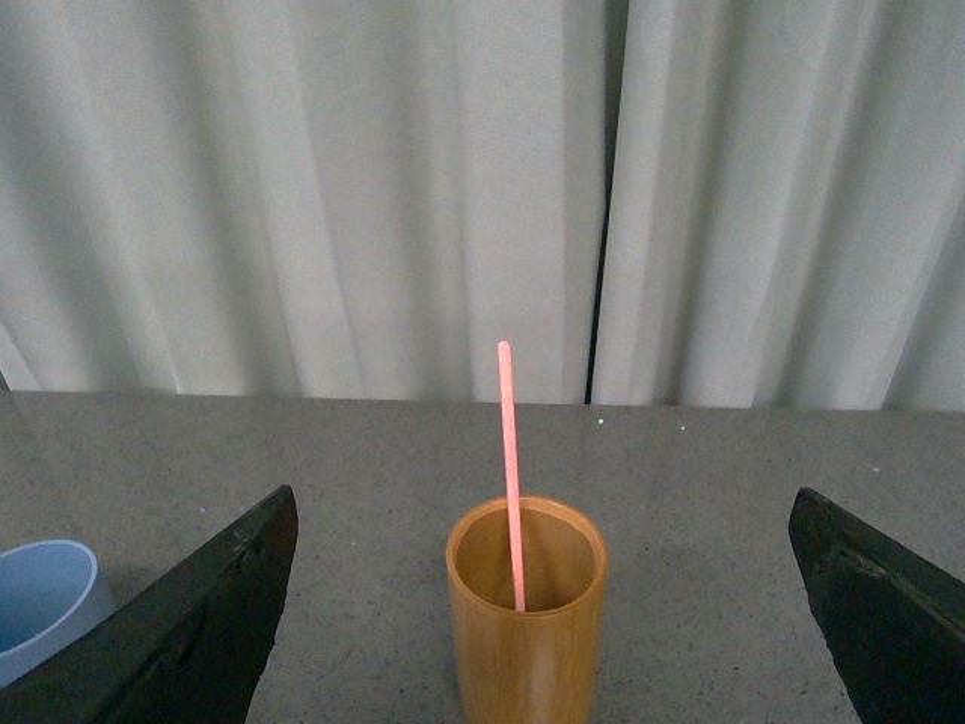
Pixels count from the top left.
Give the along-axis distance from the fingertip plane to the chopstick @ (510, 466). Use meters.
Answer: 0.171 meters
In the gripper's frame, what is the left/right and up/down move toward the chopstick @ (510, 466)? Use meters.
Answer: right 0.005 meters, down 0.132 meters
